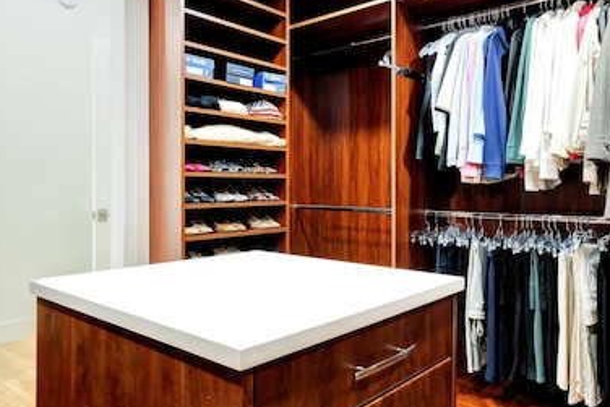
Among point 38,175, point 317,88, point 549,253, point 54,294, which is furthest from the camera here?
point 38,175

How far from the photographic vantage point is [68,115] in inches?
157

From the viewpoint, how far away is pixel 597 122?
1.73m

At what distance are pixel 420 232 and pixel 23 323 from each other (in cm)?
295

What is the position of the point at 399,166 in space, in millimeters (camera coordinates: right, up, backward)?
(481, 186, -2440)

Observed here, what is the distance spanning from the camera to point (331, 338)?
0.84 meters

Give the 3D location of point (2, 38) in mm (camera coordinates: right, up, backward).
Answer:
(-1982, 1112, -3687)

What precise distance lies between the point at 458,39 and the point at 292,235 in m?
1.57

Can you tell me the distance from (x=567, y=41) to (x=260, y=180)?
1911 mm

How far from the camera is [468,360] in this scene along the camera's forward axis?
2.27 metres

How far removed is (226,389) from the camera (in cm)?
76

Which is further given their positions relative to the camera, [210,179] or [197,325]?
[210,179]

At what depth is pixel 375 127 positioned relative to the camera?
9.71 feet

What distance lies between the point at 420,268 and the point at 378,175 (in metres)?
0.65

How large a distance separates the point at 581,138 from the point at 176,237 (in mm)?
1918

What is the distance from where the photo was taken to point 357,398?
90 centimetres

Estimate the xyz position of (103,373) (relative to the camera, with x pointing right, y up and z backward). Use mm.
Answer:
(-373, -323, -1027)

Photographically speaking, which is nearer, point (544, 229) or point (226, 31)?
point (544, 229)

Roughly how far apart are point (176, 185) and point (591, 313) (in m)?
1.98

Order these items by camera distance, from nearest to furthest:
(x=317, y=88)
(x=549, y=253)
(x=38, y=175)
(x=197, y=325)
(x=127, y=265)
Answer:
(x=197, y=325) → (x=549, y=253) → (x=127, y=265) → (x=317, y=88) → (x=38, y=175)

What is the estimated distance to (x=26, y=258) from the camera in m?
3.88

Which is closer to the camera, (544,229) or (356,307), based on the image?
(356,307)

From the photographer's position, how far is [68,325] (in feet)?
3.70
